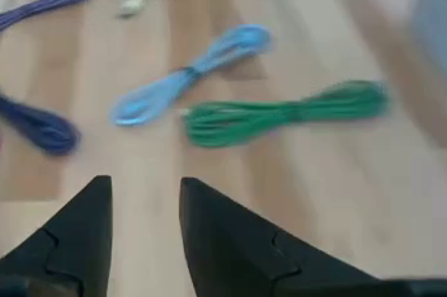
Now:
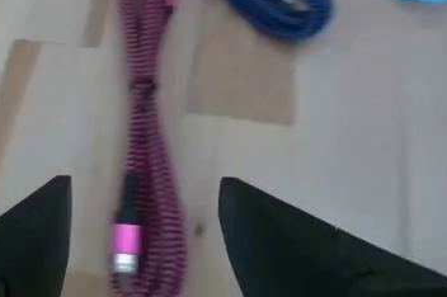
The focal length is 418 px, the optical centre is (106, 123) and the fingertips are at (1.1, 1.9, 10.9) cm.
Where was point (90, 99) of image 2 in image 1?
out of view
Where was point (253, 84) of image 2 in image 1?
[38, 181]
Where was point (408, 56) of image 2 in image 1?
[121, 154]
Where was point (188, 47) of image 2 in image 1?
[3, 167]
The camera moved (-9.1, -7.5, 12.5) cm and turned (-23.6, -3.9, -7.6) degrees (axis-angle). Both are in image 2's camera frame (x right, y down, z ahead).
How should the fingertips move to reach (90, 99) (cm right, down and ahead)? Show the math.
Same point in image 1: out of view, so can't triangulate
Depth by eye ≈ 19.3 cm
Right of the camera = (x − centre x) × depth ÷ focal length = (90 − 106) × 19.3 ÷ 418 = -0.7 cm
Down from the camera = (y − centre y) × depth ÷ focal length = (99 − 123) × 19.3 ÷ 418 = -1.1 cm
Offset = (right, down, depth) − fingertips = (-0.7, -1.1, 19.3) − (1.1, 1.9, 10.9) = (-1.8, -3.0, 8.4) cm
Would the fingertips close on that exact spot? no
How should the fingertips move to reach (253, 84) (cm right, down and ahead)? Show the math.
Same point in image 1: (38, 181)
Lens distortion: small
With the camera's turn undone = (38, 181) rotated by (23.6, 3.9, 7.6) degrees = (70, -2)
Disparity in x = 70 − 253 = -183 px
Pixels from centre = 70 − 106 = -36 px
Depth = (focal length × move right − pixels from centre × move ahead) ÷ disparity = (418 × (-9.1) − (-36) × 12.5) ÷ (-183) = (-3803.8 − (-450)) ÷ (-183) = -3353.8 ÷ (-183) = 18.3 cm
Right of the camera = (x − centre x) × depth ÷ focal length = (253 − 106) × 18.3 ÷ 418 = 6.4 cm
Down from the camera = (y − centre y) × depth ÷ focal length = (84 − 123) × 18.3 ÷ 418 = -1.7 cm
Offset = (right, down, depth) − fingertips = (6.4, -1.7, 18.3) − (1.1, 1.9, 10.9) = (5.3, -3.6, 7.4) cm
Would the fingertips close on that exact spot? no
